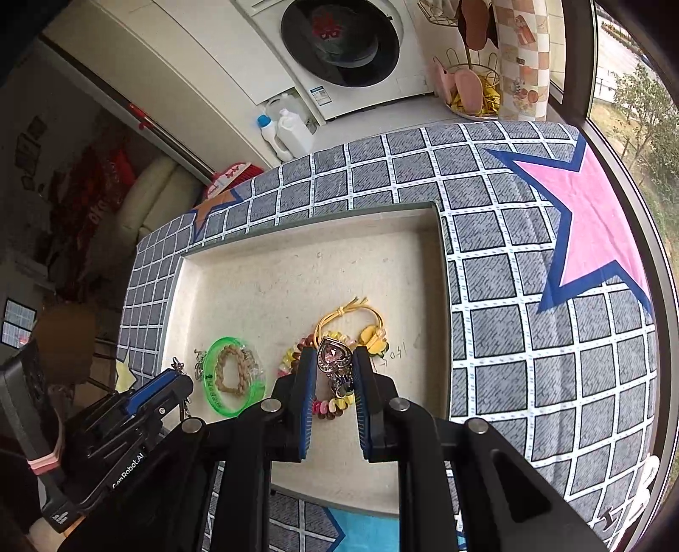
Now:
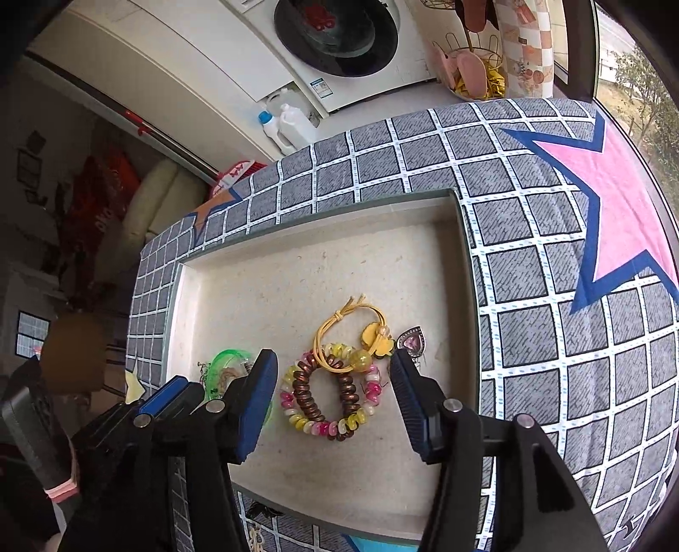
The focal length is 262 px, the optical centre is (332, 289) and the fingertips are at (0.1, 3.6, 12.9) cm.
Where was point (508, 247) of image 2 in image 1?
[482, 254]
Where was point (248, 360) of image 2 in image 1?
[244, 347]
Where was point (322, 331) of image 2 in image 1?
[323, 323]
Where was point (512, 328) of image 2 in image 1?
[482, 324]
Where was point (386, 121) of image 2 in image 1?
[381, 137]
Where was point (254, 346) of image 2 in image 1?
[251, 334]
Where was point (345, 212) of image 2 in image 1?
[339, 218]
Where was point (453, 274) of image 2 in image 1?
[432, 276]
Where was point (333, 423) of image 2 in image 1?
[324, 402]
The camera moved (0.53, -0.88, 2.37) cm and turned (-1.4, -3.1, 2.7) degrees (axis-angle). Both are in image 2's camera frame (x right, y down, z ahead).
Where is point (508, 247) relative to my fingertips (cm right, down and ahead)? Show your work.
In image 1: (482, 254)
Lens distortion: too large to triangulate
Depth by eye ~ 14.1 cm
Right of the camera ~ 11.5 cm
Down from the camera ~ -2.8 cm
Offset = (right, down, depth) - fingertips = (11.5, -2.8, 14.1) - (0.1, 3.6, 12.9) = (11.4, -6.4, 1.2) cm
If I closed now, would that point be between the fingertips? no
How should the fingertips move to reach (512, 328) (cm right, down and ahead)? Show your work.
In image 1: (482, 324)
Lens distortion: too large to triangulate
Depth by eye ~ 12.9 cm
Right of the camera ~ 10.8 cm
Down from the camera ~ 2.3 cm
Offset = (right, down, depth) - fingertips = (10.8, 2.3, 12.9) - (0.1, 3.6, 12.9) = (10.7, -1.3, 0.0) cm
If I closed now, would that point be between the fingertips? no
